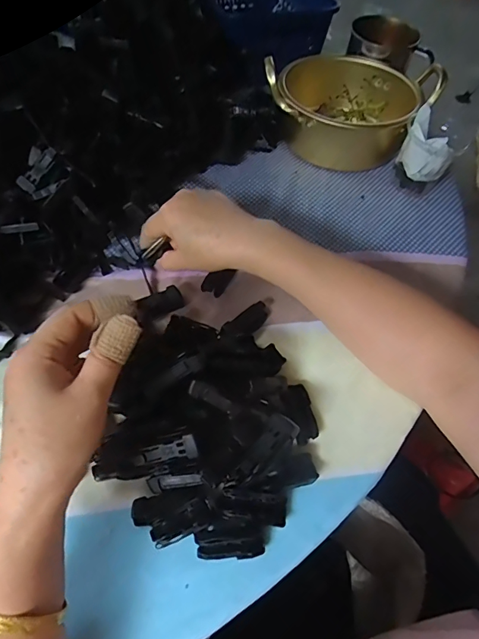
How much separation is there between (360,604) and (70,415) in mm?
501

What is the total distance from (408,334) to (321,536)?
163 millimetres

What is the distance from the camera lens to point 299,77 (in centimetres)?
58.6

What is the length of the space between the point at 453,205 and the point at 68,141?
1.403 feet

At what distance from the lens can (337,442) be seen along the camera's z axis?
349 mm

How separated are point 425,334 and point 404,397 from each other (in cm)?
6.9

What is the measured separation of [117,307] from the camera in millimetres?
268

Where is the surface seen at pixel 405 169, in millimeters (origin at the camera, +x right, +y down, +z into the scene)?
(197, -179, 515)

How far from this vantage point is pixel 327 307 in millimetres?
359

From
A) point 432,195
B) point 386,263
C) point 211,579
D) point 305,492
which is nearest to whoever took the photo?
point 211,579

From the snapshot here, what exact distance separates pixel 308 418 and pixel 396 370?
0.082 m

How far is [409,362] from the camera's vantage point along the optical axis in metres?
0.337

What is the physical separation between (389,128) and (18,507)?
1.708 ft

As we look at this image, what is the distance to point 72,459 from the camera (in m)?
0.222

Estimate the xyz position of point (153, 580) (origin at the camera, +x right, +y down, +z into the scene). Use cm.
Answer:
(-5.8, 17.5, 29.0)

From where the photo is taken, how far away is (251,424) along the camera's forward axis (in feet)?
1.027

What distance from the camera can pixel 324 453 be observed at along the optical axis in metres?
0.343

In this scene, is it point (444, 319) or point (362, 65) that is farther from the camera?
point (362, 65)

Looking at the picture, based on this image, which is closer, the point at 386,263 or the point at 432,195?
the point at 386,263

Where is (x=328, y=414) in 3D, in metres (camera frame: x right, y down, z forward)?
(0.074, 0.079, 0.359)

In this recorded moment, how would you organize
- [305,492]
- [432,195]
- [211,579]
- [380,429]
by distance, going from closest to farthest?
[211,579] < [305,492] < [380,429] < [432,195]

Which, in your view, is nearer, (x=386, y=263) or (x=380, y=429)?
(x=380, y=429)

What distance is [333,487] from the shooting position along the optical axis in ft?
1.081
